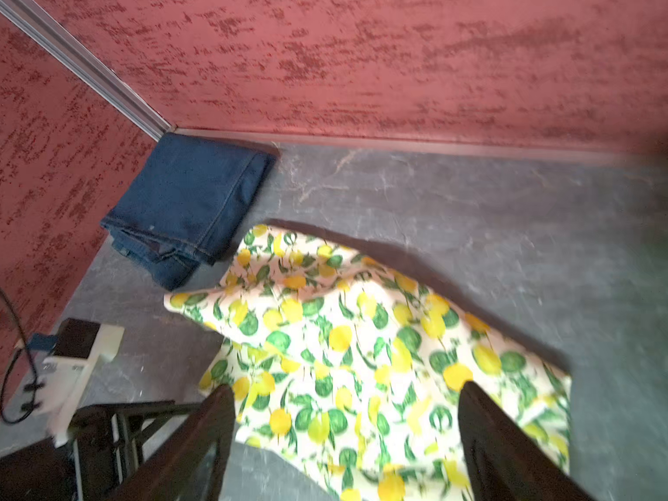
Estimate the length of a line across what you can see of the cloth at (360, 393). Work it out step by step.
Actual span ≈ 20.4 cm
Edge pixels: (311, 477), (424, 285)
Apparent span = √((424 - 311)² + (477 - 285)²) = 223 px
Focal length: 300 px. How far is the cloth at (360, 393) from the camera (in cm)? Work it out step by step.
Depth = focal length · actual span / apparent span = 300 · 20.4 / 223 = 27.4 cm
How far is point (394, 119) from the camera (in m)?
0.399
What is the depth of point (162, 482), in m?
0.063
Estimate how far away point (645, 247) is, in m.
0.269
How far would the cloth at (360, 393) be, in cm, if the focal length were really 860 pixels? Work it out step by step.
Depth = focal length · actual span / apparent span = 860 · 20.4 / 223 = 78.7 cm
